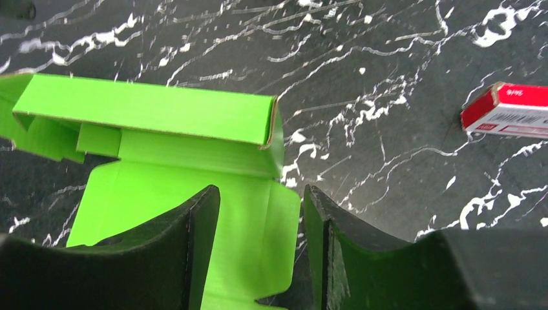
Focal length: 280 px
If the end effector travels 30 mm straight along where it's pointed, does it stop short of the box at (506,111)? Yes or no?
yes
Left/right offset of the box at (506,111) with respect to the end effector, in millimetres? Roughly is fine. Tell me briefly.
Looks like 147 mm to the right.
